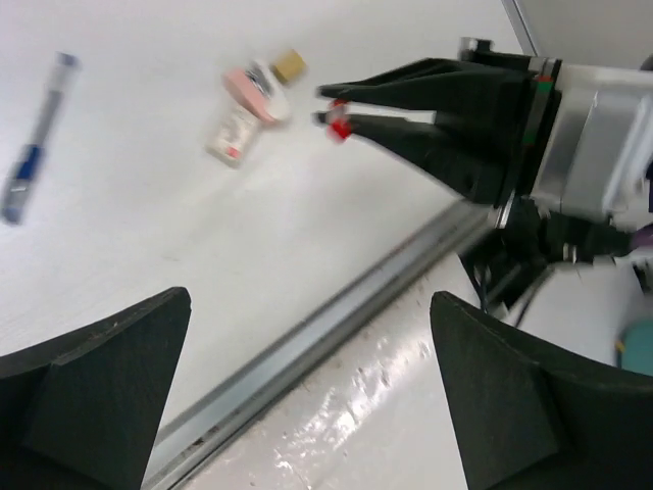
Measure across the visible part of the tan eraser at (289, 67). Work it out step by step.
Real size ~ 2.6 cm
Edges: (280, 56), (296, 77)
Size in pixels = sqrt((296 - 280)**2 + (77 - 56)**2) = 26 px
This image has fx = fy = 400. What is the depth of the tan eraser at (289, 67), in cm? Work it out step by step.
Depth = focal length * real size / size in pixels = 400 * 2.6 / 26 = 40.0 cm
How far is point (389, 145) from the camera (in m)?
0.22
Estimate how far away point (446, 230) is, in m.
0.52
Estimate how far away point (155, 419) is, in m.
0.12
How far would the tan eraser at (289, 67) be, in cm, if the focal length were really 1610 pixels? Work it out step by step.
Depth = focal length * real size / size in pixels = 1610 * 2.6 / 26 = 161.0 cm
